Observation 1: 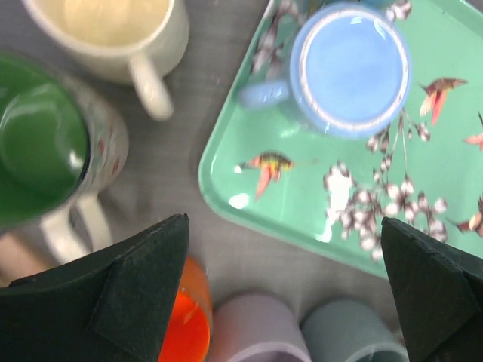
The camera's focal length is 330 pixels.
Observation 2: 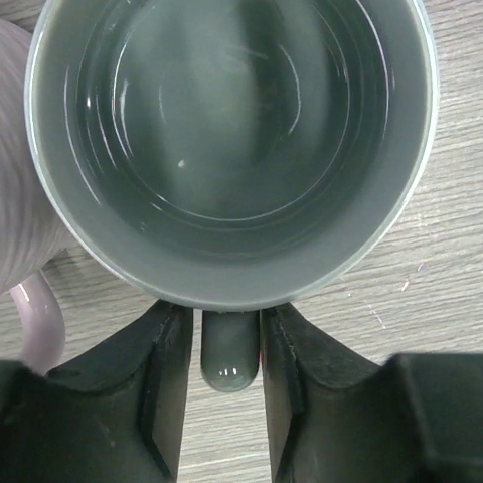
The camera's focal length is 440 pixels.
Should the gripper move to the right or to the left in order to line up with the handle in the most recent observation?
left
